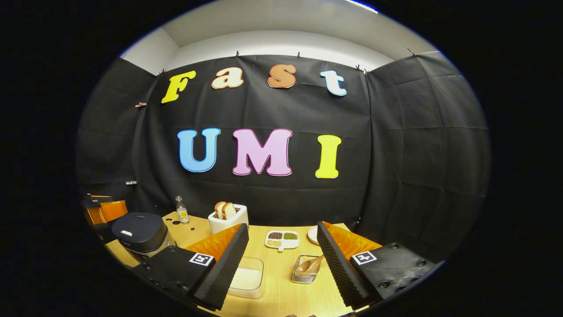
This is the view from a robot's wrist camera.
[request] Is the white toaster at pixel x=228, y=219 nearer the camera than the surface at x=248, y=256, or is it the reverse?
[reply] The surface at x=248, y=256
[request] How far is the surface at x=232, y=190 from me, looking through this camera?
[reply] 79.6 centimeters
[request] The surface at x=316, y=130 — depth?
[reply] 86.8 centimeters
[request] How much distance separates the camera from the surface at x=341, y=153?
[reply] 88.3 centimeters
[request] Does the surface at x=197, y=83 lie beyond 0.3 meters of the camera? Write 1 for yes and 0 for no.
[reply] 1
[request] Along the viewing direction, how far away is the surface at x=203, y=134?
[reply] 77.8 centimeters
